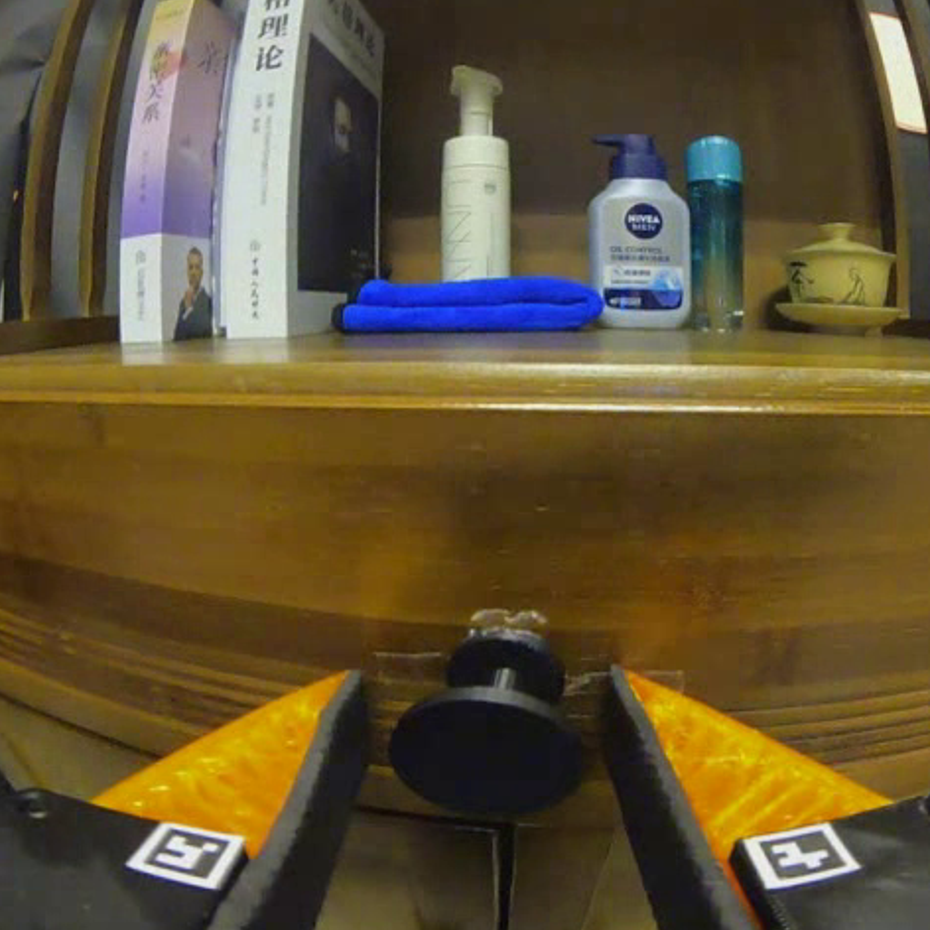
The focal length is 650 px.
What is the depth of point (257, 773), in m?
0.095
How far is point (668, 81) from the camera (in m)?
0.444
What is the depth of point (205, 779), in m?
0.090
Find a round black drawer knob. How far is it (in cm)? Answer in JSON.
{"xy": [481, 739], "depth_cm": 11.3}
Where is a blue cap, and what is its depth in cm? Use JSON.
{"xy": [710, 152], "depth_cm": 35.8}
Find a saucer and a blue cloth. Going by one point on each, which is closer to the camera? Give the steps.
Saucer: at (832, 316), depth ~ 37.3 cm
Blue cloth: at (481, 306), depth ~ 32.9 cm
Compare the depths: 32.9 < 37.3
Answer: blue cloth
